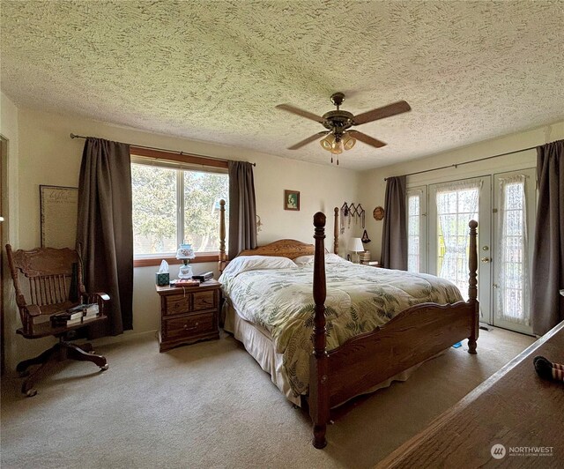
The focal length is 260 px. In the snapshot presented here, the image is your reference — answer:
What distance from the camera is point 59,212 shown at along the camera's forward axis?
2732mm

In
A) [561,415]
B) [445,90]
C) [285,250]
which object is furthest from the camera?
[285,250]

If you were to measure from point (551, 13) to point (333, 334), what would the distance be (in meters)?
2.26

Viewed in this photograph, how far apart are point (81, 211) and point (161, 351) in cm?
173

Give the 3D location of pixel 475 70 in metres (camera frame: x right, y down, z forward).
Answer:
(1.46, -1.24, 1.93)

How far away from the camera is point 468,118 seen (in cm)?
277

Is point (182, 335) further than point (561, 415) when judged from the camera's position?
Yes

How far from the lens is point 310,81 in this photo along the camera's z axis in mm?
2094

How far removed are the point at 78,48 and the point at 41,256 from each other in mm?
1943

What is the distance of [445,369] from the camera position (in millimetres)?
2369

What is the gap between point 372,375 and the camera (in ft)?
6.08

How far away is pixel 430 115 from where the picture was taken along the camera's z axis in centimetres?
268

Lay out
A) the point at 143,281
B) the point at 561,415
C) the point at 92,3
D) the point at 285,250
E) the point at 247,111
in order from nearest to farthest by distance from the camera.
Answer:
1. the point at 561,415
2. the point at 92,3
3. the point at 247,111
4. the point at 143,281
5. the point at 285,250

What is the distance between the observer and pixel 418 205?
14.2 feet

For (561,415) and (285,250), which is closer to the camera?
(561,415)

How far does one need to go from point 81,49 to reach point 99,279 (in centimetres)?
219

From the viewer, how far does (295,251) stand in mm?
4121

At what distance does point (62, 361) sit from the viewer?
240 cm

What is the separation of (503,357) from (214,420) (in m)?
2.83

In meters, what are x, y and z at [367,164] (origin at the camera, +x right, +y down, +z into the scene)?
(1.59, -1.30, 4.72)

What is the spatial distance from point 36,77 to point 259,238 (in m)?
2.90

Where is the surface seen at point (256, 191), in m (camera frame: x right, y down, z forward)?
(-0.40, -0.67, 4.02)
